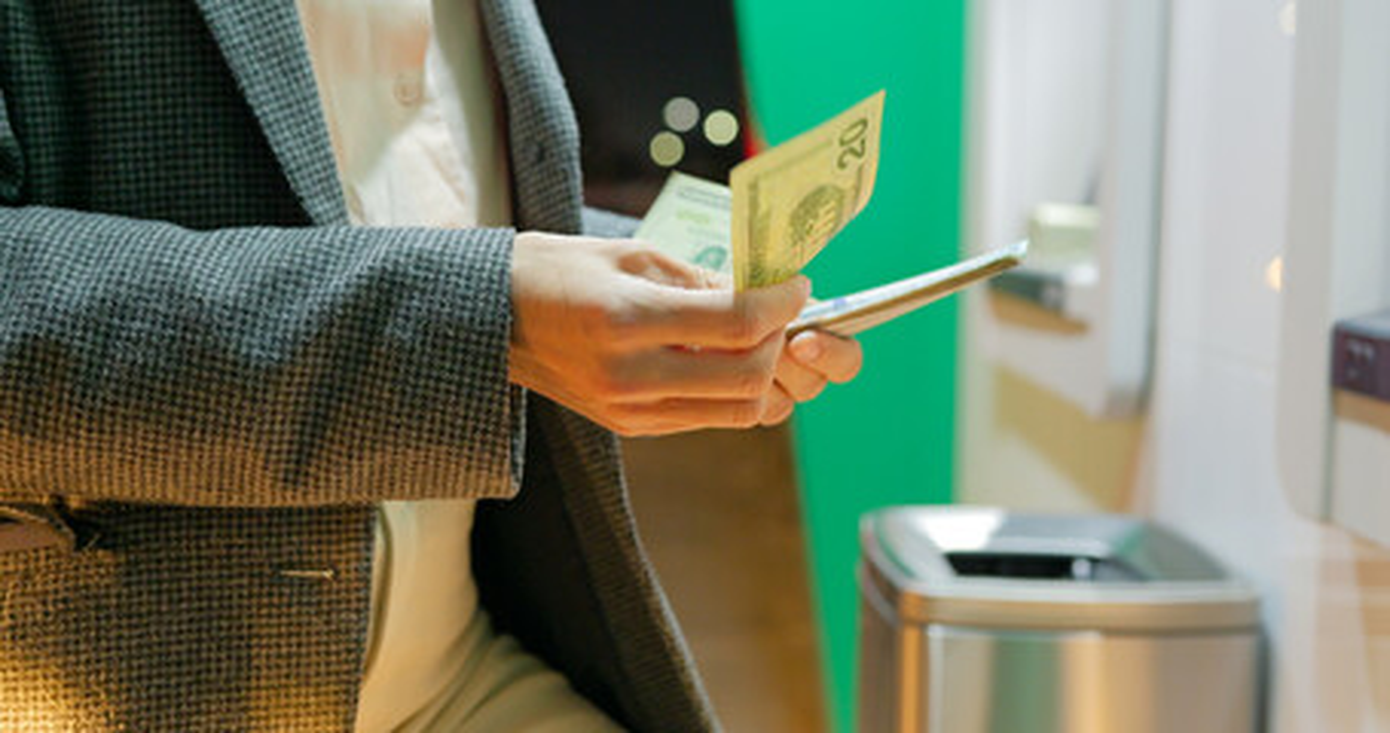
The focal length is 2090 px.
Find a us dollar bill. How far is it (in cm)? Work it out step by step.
Pixel: (801, 193)
Edge pixels: (734, 285), (881, 93)
Size in pixels = sqrt((881 - 734)**2 + (285 - 93)**2) = 242 px
Actual size ~ 12.1 cm
Distance = focal length * actual size / size in pixels = 2090 * 12.1 / 242 = 104.5 cm
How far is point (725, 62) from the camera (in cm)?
226.7
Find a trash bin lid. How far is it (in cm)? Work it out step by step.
Pixel: (1046, 572)
Edge pixels: (866, 554), (1254, 594)
Size in pixels = sqrt((1254 - 866)**2 + (594 - 554)**2) = 390 px
Actual size ~ 34.4 cm
Distance = focal length * actual size / size in pixels = 2090 * 34.4 / 390 = 184.3 cm
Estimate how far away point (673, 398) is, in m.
1.082
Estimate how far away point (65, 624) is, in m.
1.110
